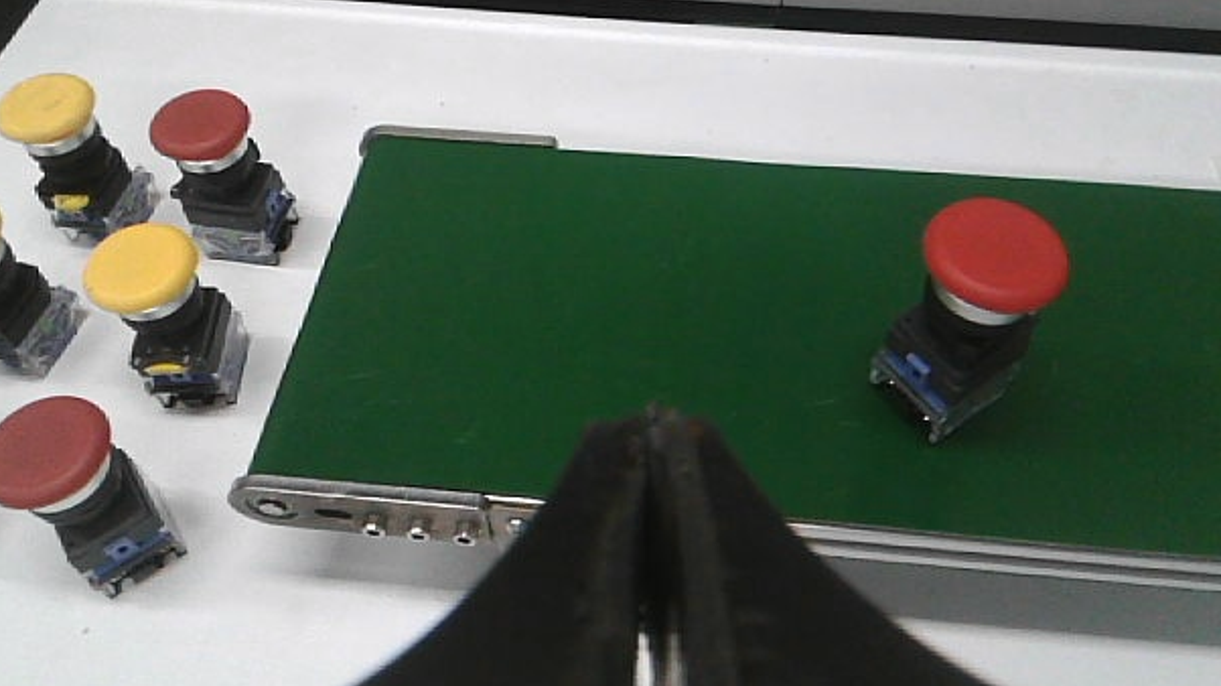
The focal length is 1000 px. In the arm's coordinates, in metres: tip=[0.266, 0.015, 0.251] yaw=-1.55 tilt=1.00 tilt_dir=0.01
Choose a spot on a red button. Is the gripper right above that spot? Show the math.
Red button: pixel (992, 250)
Going straight down, the gripper lands: below the picture
Offset right in the picture: about 0.106 m
Offset up in the picture: about 0.132 m
Picture right, in the arm's axes = (cos(yaw), sin(yaw)) = (cos(-1.55), sin(-1.55)) = (0.021, -1.000)
Picture up, in the arm's axes = (-sin(yaw), cos(yaw)) = (1.000, 0.021)
Move = offset right * picture right + offset up * picture up = 0.106 * (0.021, -1.000) + 0.132 * (1.000, 0.021) = (0.134, -0.103) m
Target = tip + move = (0.266, 0.015) + (0.134, -0.103) = (0.400, -0.088) m
Length of the move = sqrt(0.134^2 + (-0.103)^2) = 0.169 m
Lined up (within 0.02 m)? 0.169 >= 0.02, so no
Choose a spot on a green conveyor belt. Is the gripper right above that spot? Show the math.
Green conveyor belt: pixel (514, 293)
Going straight down, the gripper lands: below the picture
Offset right in the picture: about -0.037 m
Offset up in the picture: about 0.161 m
Picture right, in the arm's axes = (cos(yaw), sin(yaw)) = (cos(-1.55), sin(-1.55)) = (0.021, -1.000)
Picture up, in the arm's axes = (-sin(yaw), cos(yaw)) = (1.000, 0.021)
Move = offset right * picture right + offset up * picture up = -0.037 * (0.021, -1.000) + 0.161 * (1.000, 0.021) = (0.160, 0.040) m
Target = tip + move = (0.266, 0.015) + (0.160, 0.040) = (0.426, 0.055) m
Length of the move = sqrt(0.160^2 + 0.040^2) = 0.165 m
Lined up (within 0.02 m)? 0.165 >= 0.02, so no
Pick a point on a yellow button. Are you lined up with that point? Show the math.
Yellow button: pixel (140, 270)
Going straight down, the gripper lands: below the picture
Offset right in the picture: about -0.165 m
Offset up in the picture: about 0.162 m
Picture right, in the arm's axes = (cos(yaw), sin(yaw)) = (cos(-1.55), sin(-1.55)) = (0.021, -1.000)
Picture up, in the arm's axes = (-sin(yaw), cos(yaw)) = (1.000, 0.021)
Move = offset right * picture right + offset up * picture up = -0.165 * (0.021, -1.000) + 0.162 * (1.000, 0.021) = (0.159, 0.168) m
Target = tip + move = (0.266, 0.015) + (0.159, 0.168) = (0.425, 0.183) m
Length of the move = sqrt(0.159^2 + 0.168^2) = 0.231 m
Lined up (within 0.02 m)? 0.231 >= 0.02, so no
